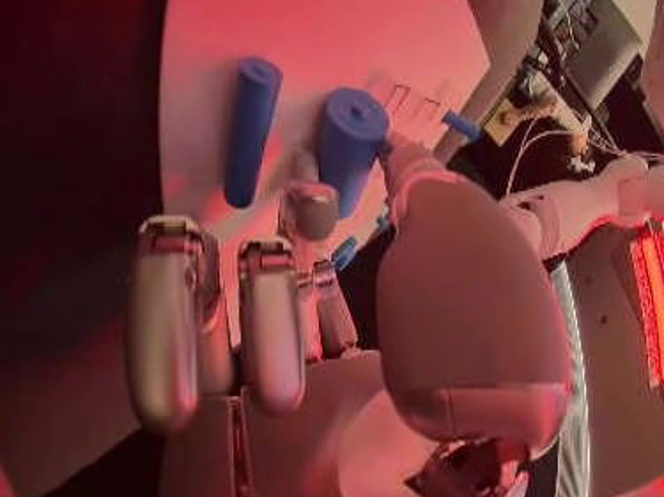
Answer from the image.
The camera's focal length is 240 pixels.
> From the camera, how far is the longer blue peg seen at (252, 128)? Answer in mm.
around 70 mm
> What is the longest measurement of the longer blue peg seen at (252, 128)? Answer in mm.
around 48 mm
